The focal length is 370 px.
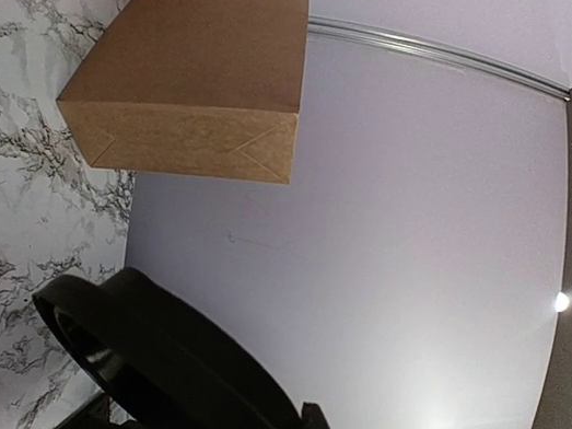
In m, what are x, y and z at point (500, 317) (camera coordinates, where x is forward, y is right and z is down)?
(0.678, 0.459, 0.217)

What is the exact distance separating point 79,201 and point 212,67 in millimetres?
236

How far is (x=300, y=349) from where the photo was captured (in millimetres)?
657

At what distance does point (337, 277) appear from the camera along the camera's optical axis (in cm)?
67.3

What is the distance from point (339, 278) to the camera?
67.3 cm

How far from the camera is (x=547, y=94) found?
733 millimetres

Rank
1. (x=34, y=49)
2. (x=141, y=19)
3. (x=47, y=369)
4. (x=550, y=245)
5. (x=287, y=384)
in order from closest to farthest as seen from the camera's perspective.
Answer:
(x=34, y=49), (x=47, y=369), (x=141, y=19), (x=287, y=384), (x=550, y=245)

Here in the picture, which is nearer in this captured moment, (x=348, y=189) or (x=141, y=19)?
(x=141, y=19)

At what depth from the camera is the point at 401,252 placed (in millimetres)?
682

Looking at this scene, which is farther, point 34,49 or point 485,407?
point 485,407

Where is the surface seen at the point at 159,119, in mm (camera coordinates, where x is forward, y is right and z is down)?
(350, -128, -96)

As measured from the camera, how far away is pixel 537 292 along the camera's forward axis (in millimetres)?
687

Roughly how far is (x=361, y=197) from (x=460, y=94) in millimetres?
335

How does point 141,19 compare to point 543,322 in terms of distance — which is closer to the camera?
point 141,19

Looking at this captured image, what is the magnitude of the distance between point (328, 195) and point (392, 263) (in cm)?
17.7

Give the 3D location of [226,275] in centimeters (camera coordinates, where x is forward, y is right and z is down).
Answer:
(66.4, -10.8, 11.1)

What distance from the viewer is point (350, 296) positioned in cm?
67.1

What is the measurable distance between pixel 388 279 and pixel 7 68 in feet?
2.19

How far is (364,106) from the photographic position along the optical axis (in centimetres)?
70.7

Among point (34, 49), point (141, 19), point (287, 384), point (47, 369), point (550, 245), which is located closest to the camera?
point (34, 49)

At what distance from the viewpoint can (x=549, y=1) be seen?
469mm

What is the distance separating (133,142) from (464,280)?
645mm

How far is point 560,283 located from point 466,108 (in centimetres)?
46.3
